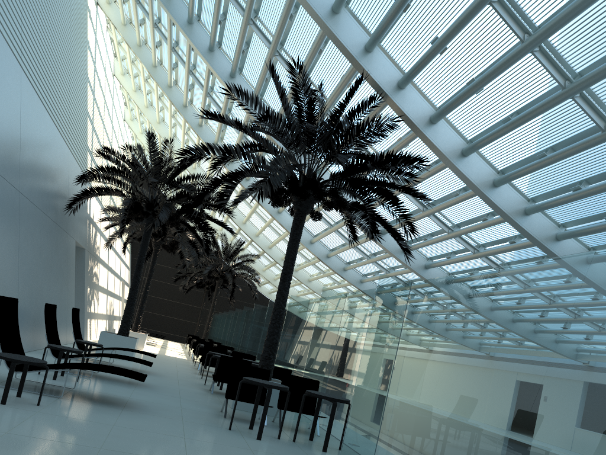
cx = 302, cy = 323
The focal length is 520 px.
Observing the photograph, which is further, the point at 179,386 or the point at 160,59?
the point at 160,59

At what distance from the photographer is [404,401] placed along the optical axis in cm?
680

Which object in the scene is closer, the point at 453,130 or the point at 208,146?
the point at 208,146

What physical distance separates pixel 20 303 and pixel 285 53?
8.79 metres

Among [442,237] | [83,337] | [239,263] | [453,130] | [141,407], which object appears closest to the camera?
[141,407]

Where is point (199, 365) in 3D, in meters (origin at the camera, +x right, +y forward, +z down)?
(-3.42, 16.98, 1.39)

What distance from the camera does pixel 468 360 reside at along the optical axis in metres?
5.60

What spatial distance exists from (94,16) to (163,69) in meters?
3.00

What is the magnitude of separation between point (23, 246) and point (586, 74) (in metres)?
10.7

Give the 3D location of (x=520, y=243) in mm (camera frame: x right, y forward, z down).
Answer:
(5287, 12544, -1939)

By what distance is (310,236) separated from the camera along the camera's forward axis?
2259 centimetres

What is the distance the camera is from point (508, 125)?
367 inches

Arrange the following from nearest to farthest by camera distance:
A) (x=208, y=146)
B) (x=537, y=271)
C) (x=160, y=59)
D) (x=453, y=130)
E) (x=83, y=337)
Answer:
(x=537, y=271)
(x=208, y=146)
(x=453, y=130)
(x=83, y=337)
(x=160, y=59)

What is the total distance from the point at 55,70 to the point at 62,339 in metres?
7.16

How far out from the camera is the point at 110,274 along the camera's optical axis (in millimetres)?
26165

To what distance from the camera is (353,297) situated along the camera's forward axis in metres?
9.76

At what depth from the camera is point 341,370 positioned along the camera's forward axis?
9435 millimetres

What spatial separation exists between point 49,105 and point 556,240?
12539mm

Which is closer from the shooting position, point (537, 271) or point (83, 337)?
point (537, 271)

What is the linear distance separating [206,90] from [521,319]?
16469mm

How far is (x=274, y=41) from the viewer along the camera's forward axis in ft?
40.8

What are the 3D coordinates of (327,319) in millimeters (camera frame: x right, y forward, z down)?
(480, 10090, -78)

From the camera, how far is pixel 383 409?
732 centimetres
